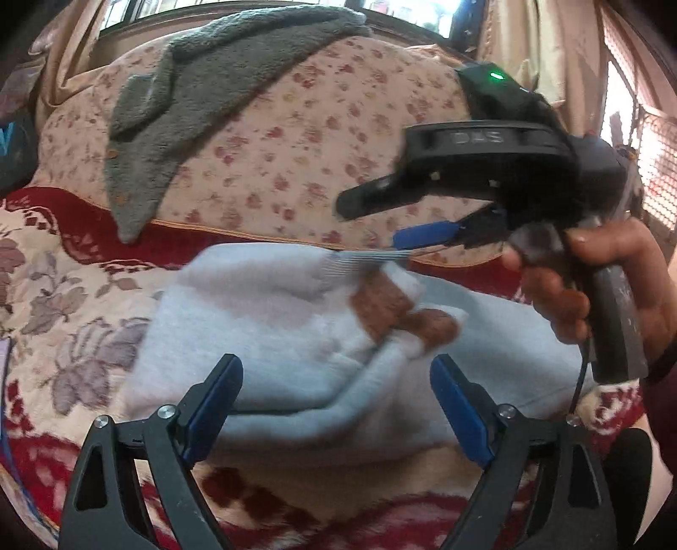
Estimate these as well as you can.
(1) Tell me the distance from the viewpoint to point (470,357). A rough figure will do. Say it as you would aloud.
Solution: Twenty-five centimetres
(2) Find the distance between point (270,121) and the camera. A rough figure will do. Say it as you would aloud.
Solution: Forty-three centimetres
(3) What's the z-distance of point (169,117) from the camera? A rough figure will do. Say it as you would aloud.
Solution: Thirty-four centimetres
